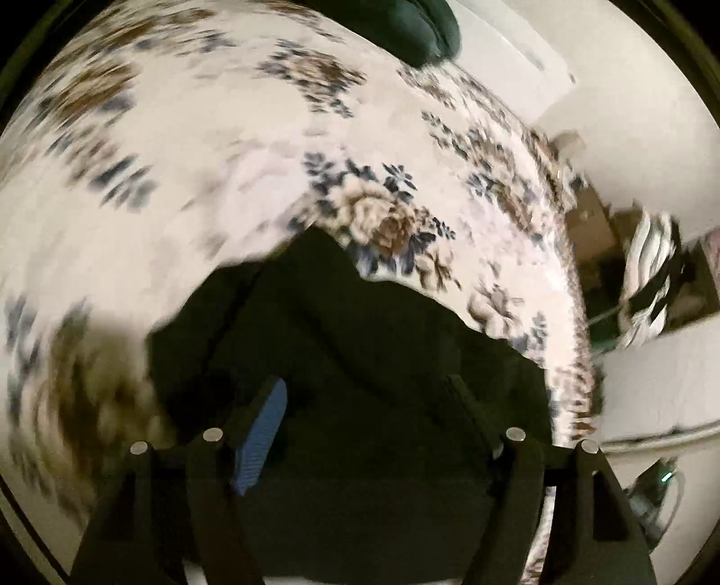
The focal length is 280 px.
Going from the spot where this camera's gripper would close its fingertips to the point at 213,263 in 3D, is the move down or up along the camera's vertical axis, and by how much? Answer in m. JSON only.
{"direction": "up", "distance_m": 0.070}

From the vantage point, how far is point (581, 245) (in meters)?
1.384

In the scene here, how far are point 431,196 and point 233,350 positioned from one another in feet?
1.096

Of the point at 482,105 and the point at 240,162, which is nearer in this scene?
the point at 240,162

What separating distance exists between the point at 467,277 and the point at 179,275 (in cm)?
33.2

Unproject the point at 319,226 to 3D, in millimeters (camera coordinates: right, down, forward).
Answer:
(-40, -79, 259)

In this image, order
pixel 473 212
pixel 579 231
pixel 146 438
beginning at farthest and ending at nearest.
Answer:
pixel 579 231 > pixel 473 212 > pixel 146 438

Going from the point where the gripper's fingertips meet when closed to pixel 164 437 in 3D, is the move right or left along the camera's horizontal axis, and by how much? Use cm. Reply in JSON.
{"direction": "left", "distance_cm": 13.9}

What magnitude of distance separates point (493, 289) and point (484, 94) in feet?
3.663

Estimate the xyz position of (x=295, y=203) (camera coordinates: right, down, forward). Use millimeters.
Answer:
(-66, -105, 259)

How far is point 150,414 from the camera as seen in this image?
14.3 centimetres

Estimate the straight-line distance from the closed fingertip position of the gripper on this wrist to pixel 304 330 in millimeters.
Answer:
80

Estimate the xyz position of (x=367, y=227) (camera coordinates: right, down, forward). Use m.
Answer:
(0.007, -0.086, 0.292)

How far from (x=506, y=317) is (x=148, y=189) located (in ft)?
1.560

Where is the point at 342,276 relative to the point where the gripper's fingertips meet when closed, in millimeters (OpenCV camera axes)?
(-16, -61, 106)

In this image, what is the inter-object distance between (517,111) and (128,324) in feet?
5.831

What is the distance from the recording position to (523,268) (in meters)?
0.447

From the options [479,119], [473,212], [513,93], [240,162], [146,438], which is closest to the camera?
[146,438]

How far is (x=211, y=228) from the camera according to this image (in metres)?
0.209

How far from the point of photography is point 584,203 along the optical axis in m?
1.260

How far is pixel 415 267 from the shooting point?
30.3 centimetres

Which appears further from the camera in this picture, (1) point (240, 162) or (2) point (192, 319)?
(1) point (240, 162)

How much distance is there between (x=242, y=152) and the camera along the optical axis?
24.2cm

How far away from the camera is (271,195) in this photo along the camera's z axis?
0.815ft

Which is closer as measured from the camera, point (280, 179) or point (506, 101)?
point (280, 179)

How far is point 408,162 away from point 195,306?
35.6 cm

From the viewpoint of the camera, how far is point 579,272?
1.593 m
